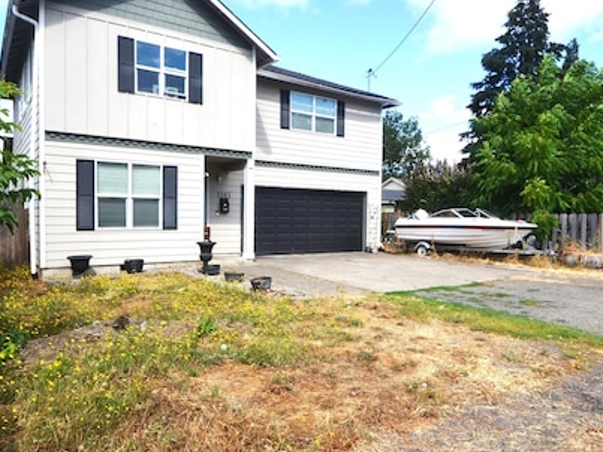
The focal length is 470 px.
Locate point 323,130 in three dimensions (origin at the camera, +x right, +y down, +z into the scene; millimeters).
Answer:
(738, -2997, 14856)

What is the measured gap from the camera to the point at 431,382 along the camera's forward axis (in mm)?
4021

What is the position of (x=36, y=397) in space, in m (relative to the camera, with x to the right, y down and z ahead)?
(-1.76, 1.14, 3.26)

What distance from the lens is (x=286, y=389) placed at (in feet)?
12.4

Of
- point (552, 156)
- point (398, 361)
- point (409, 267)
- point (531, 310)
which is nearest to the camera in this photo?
point (398, 361)

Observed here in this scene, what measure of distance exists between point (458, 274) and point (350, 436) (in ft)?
30.1

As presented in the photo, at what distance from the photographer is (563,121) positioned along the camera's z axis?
15720mm

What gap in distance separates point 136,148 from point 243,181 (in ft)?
9.77

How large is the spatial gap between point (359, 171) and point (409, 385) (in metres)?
12.2

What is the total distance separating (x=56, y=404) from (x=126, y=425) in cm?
52

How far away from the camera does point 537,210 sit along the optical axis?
15.0 meters

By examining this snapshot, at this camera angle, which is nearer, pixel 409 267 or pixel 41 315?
pixel 41 315

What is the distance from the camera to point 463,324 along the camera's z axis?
621 centimetres

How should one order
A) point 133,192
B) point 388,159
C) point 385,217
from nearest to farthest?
1. point 133,192
2. point 385,217
3. point 388,159

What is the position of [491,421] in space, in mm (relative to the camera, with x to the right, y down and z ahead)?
(1360, 1391, 3317)

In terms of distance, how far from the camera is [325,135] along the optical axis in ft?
48.6

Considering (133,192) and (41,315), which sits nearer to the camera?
(41,315)

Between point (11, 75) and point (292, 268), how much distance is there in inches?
389

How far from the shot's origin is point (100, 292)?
7.86 m

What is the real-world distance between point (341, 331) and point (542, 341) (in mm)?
2346

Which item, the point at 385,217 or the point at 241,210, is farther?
the point at 385,217

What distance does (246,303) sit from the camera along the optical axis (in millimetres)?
6965

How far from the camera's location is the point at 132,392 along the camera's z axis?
10.9ft
